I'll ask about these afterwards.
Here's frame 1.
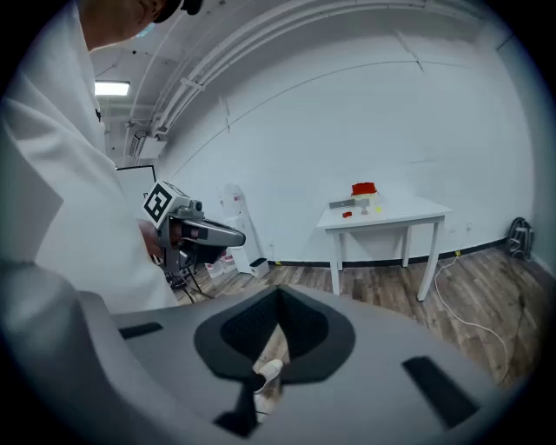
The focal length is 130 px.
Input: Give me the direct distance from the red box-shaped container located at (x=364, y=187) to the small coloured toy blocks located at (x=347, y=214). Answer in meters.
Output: 0.27
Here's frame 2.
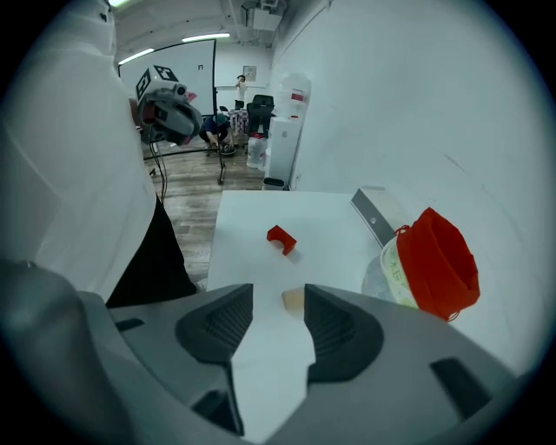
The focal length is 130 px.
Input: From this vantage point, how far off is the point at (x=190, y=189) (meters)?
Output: 1.49
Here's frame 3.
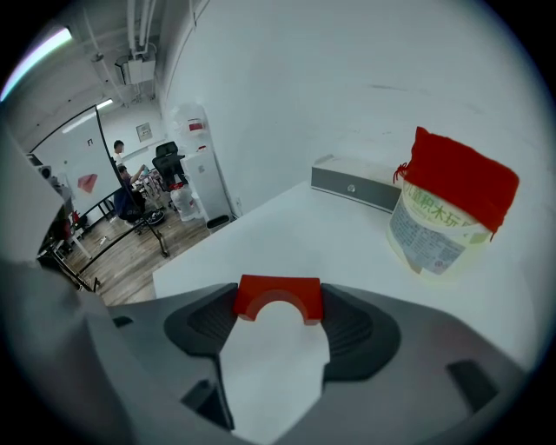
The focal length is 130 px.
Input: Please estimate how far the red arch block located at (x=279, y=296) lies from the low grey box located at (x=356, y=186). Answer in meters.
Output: 0.31
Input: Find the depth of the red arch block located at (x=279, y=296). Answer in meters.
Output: 0.09
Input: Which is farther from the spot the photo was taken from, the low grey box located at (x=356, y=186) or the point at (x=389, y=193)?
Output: low grey box located at (x=356, y=186)
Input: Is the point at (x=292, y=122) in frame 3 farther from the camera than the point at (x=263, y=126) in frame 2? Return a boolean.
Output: False
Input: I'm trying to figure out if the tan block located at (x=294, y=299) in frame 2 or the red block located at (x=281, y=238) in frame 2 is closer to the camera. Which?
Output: tan block
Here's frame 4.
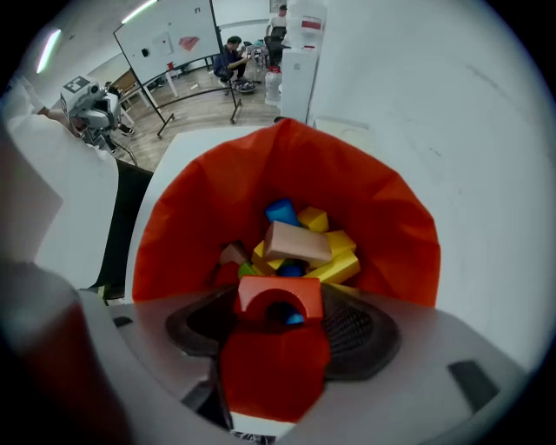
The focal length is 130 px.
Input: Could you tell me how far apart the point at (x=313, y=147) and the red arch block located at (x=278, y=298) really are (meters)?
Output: 0.11
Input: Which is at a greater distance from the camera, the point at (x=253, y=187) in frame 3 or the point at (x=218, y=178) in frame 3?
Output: point at (x=218, y=178) in frame 3
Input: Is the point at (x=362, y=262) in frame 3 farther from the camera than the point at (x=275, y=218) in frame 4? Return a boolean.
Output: True
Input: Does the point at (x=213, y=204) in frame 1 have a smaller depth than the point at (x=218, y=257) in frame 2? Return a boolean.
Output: False
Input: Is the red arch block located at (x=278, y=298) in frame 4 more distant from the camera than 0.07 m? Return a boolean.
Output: True
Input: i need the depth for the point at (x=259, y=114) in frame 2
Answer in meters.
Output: 1.75
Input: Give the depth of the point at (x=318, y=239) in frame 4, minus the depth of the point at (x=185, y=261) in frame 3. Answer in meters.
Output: -0.09
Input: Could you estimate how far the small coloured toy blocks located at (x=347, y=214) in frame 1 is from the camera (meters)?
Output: 0.85
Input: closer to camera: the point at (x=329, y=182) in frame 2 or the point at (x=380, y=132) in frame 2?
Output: point at (x=380, y=132) in frame 2
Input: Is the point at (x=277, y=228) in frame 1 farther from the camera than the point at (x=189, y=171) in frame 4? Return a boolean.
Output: True
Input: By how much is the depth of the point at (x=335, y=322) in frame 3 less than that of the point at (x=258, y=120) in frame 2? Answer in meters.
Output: 1.81
